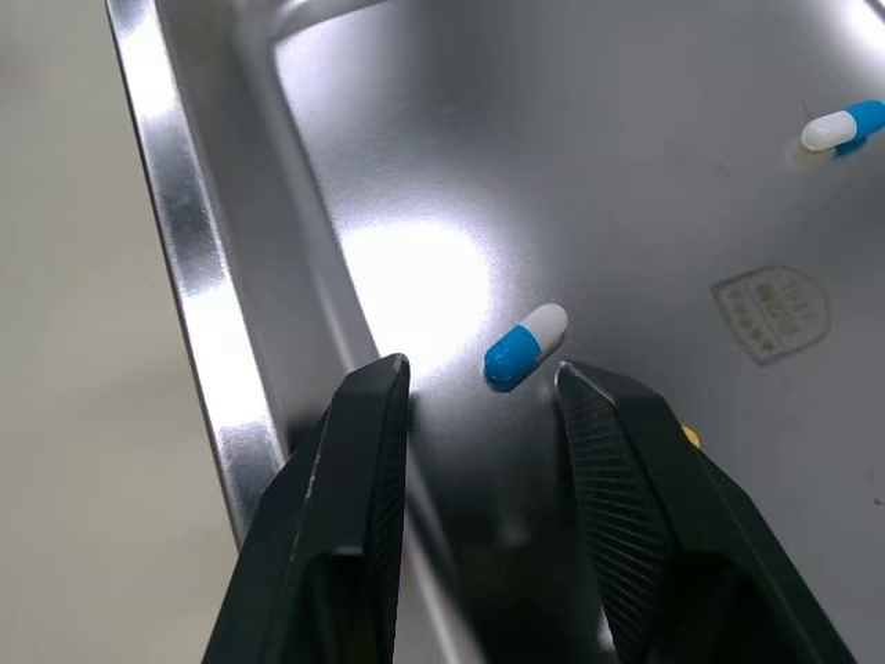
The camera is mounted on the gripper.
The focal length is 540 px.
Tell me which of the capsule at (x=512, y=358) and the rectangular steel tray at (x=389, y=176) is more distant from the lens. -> The rectangular steel tray
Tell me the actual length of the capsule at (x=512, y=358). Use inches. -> 0.9 inches
